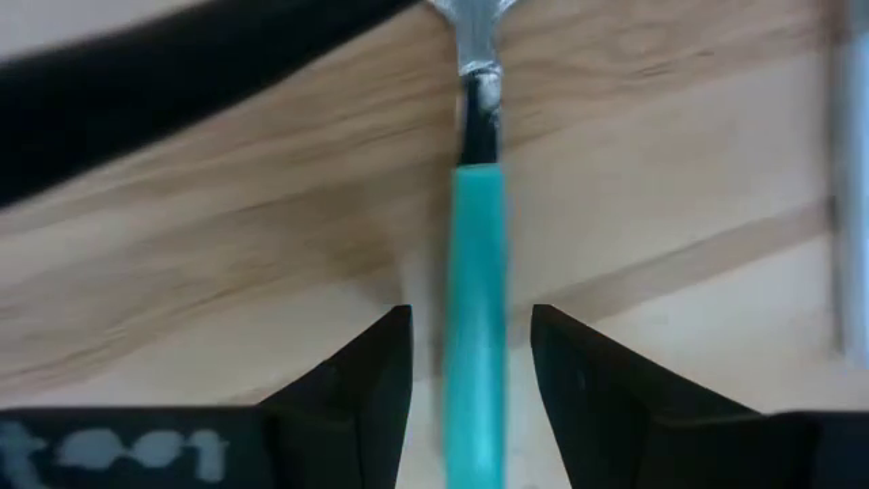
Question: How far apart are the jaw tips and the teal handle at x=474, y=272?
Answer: About 0.013 meters.

